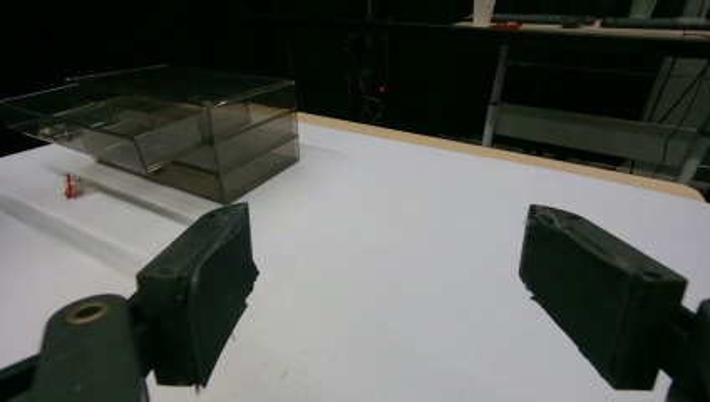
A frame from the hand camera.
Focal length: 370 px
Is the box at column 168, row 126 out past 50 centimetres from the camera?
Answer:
no
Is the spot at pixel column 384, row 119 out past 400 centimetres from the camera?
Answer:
no
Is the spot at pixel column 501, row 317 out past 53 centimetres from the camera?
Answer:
no
